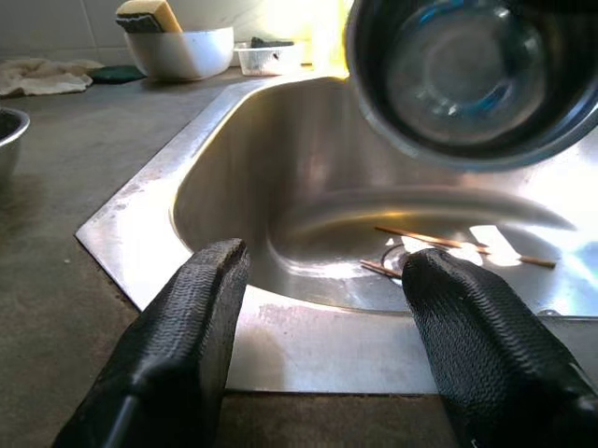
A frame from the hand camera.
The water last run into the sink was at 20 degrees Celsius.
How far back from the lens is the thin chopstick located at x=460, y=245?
49 cm
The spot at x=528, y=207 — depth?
50 cm
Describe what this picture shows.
Two black textured gripper fingers reach toward a metal sink with thin brown sticks in it, with a shiny round metal container overhead and various kitchen items on the grey counter behind.
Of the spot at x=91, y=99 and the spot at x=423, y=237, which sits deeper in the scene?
the spot at x=423, y=237
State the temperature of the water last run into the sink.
It was 20 degrees Celsius.
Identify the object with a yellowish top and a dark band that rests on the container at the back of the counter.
It looks like a brush or scrubber.
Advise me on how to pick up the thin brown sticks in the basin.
Grip each one gently near its middle and lift it slowly so it doesn't slip or snap.
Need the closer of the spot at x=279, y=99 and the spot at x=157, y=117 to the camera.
the spot at x=157, y=117
